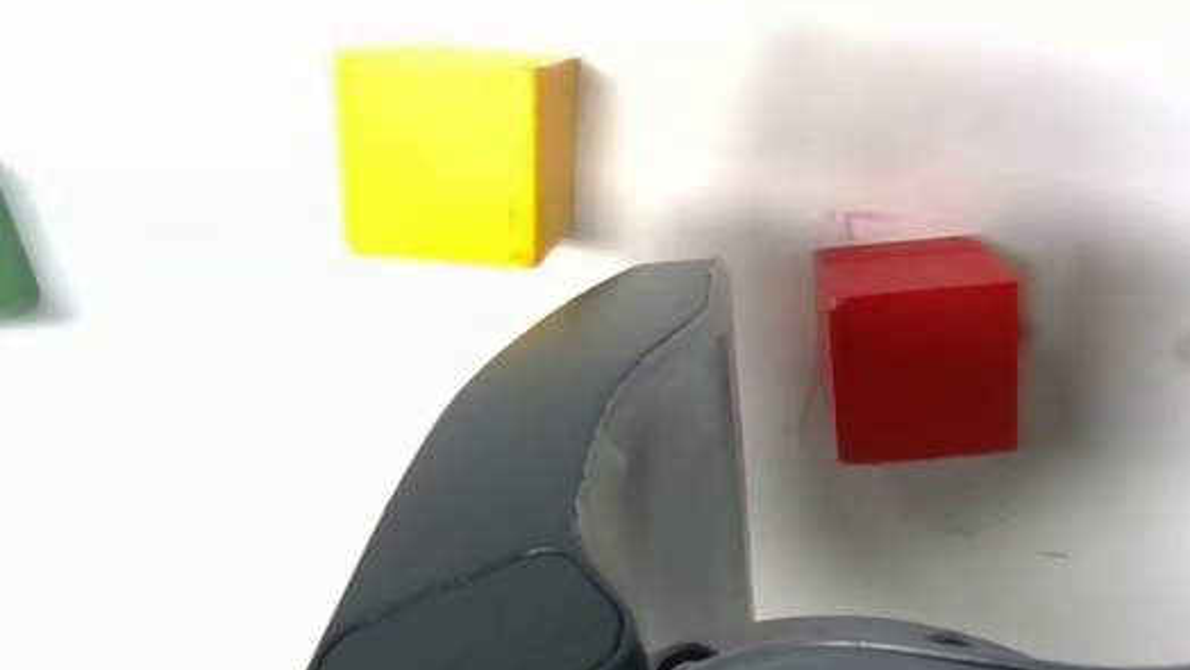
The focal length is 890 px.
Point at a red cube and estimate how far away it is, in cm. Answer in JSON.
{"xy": [920, 314], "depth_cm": 19.1}
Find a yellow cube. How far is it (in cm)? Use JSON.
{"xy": [457, 139], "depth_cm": 17.6}
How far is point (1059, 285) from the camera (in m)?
0.224
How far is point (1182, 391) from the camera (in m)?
0.234
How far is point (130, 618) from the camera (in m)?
0.269
